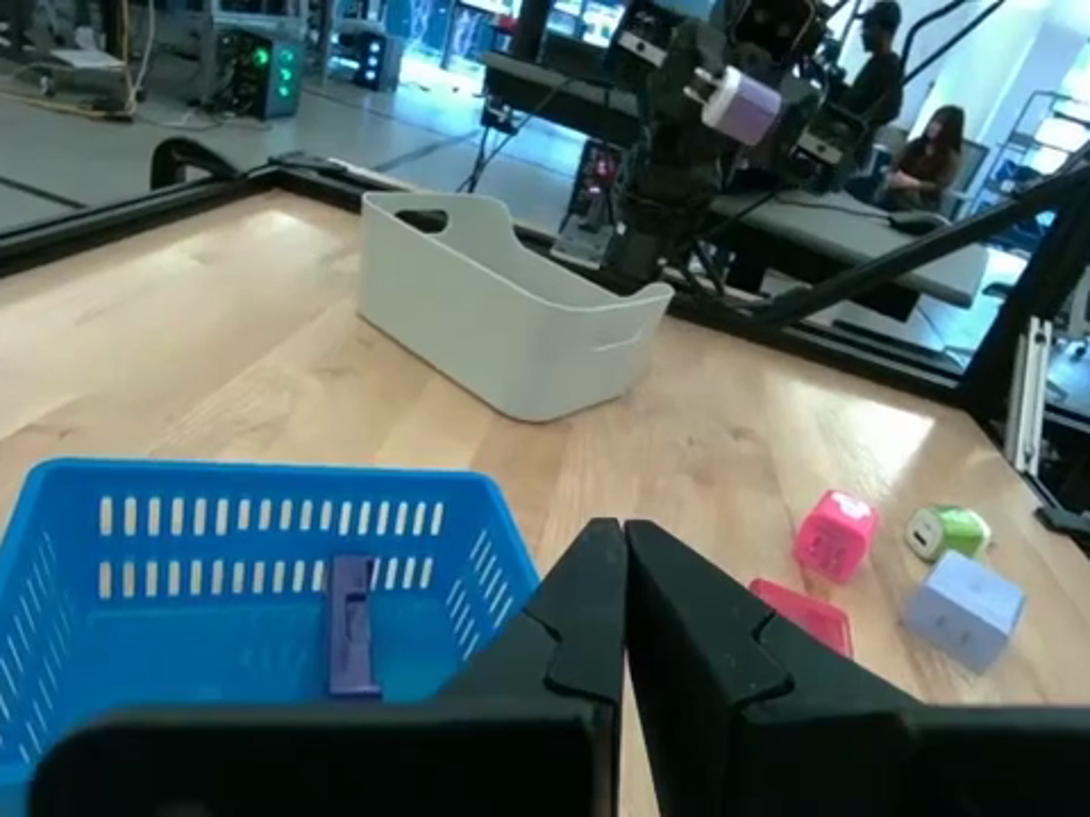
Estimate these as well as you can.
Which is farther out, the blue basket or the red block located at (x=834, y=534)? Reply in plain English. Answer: It's the red block.
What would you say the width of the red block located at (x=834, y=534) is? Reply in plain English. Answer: I'd estimate 1.3 inches.
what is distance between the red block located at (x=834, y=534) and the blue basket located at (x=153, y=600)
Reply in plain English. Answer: Just about 12.7 inches.
